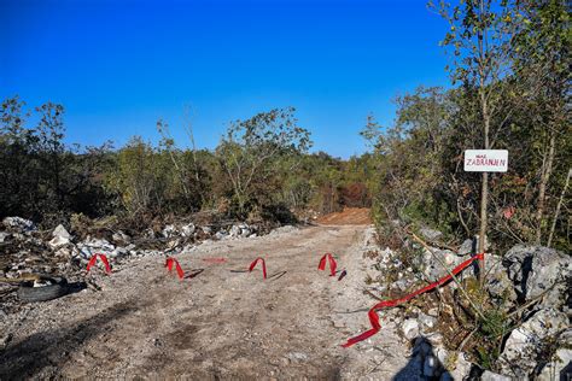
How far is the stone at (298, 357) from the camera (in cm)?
437.5
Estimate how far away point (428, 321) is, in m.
4.828
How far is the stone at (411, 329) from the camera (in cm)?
479.7
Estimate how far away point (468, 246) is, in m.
6.168
